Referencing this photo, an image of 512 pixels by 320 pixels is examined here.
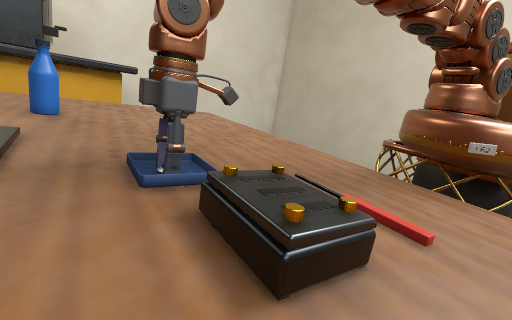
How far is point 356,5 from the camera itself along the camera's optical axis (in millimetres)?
2471

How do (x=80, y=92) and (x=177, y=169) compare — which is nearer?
(x=177, y=169)

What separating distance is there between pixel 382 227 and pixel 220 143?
490 mm

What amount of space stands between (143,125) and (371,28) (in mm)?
2307

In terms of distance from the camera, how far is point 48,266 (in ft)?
0.650

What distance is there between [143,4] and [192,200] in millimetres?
2633

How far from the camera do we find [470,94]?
2.032 ft

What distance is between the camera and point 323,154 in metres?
0.829

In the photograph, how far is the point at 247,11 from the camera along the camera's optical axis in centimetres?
289.8

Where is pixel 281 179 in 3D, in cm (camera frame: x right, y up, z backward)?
(3.1, -2.4, -32.0)

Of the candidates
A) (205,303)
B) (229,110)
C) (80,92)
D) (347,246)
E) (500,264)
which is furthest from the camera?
(229,110)

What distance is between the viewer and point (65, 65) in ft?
4.474

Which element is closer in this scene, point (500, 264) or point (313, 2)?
point (500, 264)

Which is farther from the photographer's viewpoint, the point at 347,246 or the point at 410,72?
the point at 410,72

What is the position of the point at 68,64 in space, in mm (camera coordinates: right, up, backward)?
(-972, 495, -1373)

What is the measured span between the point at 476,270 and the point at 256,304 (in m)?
0.259

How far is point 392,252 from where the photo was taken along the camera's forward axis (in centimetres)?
29.9

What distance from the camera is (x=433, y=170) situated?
2.904ft

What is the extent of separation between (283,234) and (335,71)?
9.073 feet

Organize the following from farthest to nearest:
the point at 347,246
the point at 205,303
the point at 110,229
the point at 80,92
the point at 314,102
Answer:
the point at 314,102, the point at 80,92, the point at 110,229, the point at 347,246, the point at 205,303

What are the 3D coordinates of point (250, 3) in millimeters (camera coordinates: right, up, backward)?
(-60, 1708, -2891)

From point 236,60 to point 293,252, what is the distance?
304.7 centimetres

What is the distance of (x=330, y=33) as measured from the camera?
2.723m
